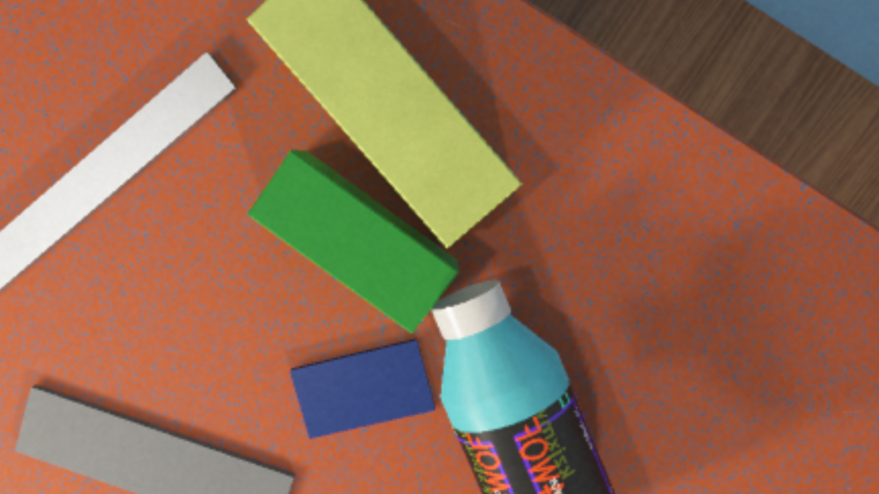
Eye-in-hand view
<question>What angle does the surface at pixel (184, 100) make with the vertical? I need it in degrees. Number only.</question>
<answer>90</answer>
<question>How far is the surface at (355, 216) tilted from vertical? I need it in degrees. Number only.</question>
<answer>89</answer>
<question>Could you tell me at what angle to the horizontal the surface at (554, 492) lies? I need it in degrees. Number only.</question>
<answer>7</answer>
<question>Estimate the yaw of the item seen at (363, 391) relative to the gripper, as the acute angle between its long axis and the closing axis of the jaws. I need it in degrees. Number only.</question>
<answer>14</answer>
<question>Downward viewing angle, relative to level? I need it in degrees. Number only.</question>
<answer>83</answer>
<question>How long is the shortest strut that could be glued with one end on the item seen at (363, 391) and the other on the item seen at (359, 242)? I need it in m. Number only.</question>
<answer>0.010</answer>
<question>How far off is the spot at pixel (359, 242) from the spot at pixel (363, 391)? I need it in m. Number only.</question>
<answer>0.078</answer>
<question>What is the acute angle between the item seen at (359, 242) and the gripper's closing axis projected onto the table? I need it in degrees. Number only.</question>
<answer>37</answer>
